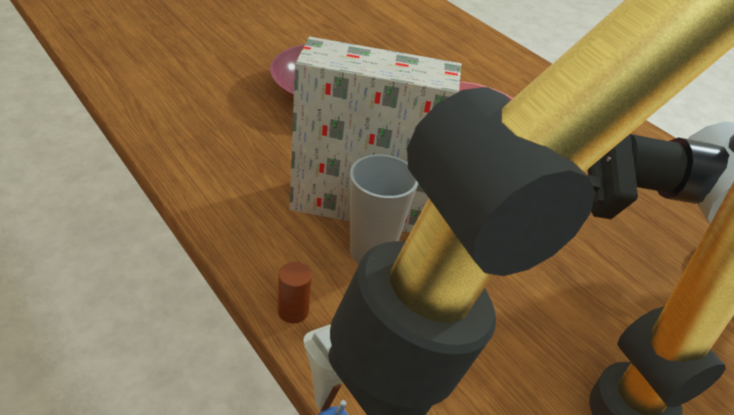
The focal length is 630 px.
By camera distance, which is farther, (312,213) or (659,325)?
(312,213)

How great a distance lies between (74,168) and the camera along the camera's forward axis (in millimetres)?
1931

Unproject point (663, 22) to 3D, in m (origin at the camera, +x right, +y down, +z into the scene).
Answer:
(0.112, -0.070, 0.239)

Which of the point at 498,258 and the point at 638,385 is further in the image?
the point at 638,385

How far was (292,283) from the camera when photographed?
59.5 centimetres

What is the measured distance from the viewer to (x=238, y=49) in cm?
102.8

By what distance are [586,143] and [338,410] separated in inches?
8.94

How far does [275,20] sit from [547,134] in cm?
95.2

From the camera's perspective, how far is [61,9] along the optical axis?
1065 millimetres

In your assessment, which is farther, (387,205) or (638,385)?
(387,205)

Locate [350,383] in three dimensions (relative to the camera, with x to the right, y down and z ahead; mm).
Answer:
(-9, 97, 349)

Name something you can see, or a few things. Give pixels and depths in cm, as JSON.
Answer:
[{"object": "cup", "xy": [377, 210], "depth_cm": 63.1}, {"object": "cylinder", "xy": [293, 292], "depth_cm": 59.9}, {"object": "box", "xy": [357, 118], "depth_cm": 65.4}]

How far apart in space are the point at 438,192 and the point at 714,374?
14.97 inches

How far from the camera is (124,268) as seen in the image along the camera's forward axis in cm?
165.8

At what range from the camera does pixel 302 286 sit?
0.596m

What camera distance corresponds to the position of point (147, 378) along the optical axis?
1.427 meters

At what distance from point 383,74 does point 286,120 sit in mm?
297

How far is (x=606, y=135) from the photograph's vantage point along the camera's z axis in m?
0.251
